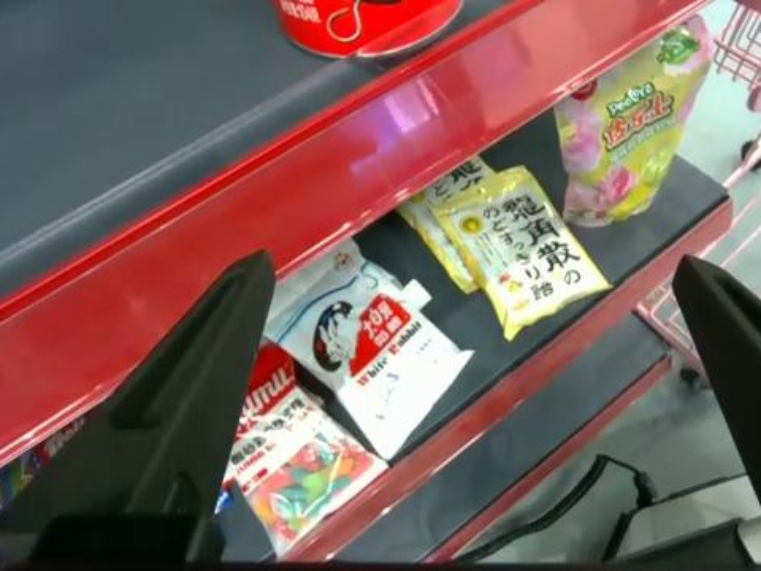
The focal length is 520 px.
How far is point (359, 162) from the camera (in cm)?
17.4
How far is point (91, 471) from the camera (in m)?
0.07
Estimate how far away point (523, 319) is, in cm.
56.0
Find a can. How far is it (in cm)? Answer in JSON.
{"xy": [373, 29], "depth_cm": 16.3}
